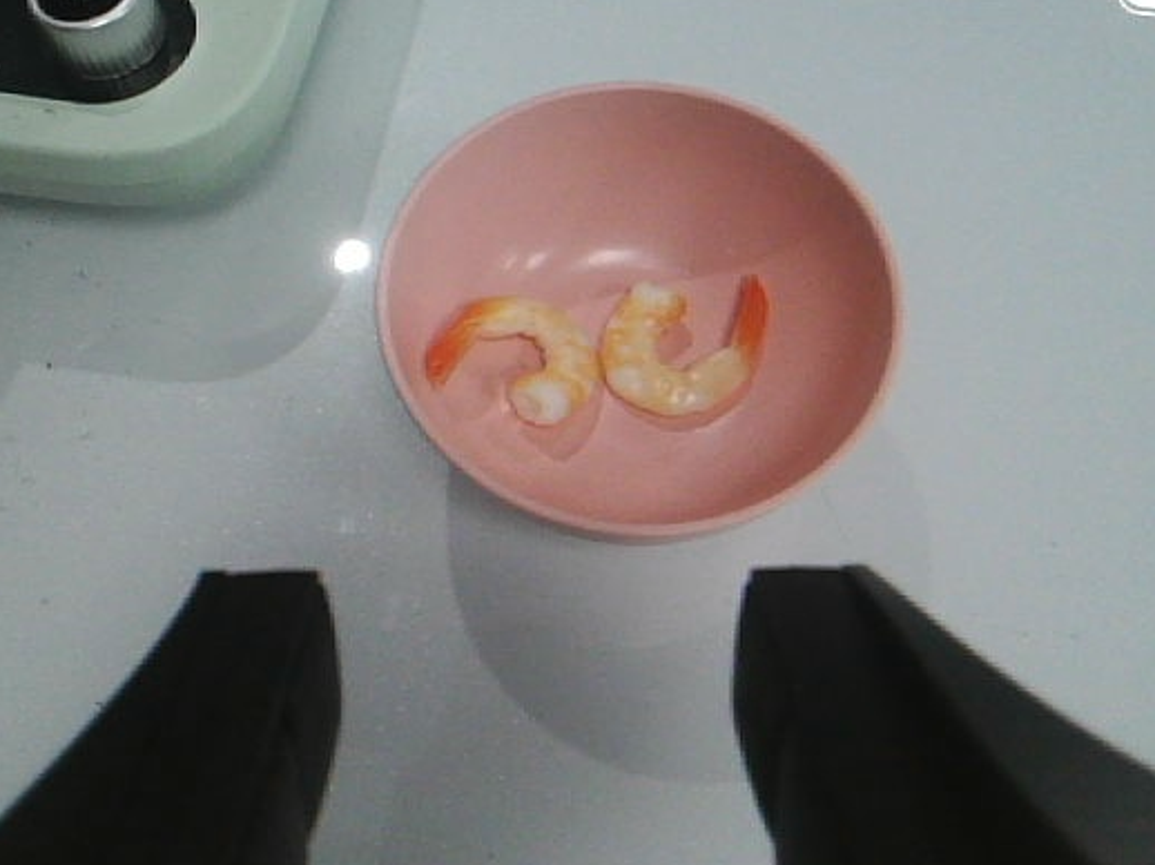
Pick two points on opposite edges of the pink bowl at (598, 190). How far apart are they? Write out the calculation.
Physical size ≈ 13.3 cm
Edges: (465, 137), (808, 479)
Size in the image = √((808 − 465)² + (479 − 137)²) = 484 px
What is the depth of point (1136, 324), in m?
0.342
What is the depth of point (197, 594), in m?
0.105
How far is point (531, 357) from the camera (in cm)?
32.7
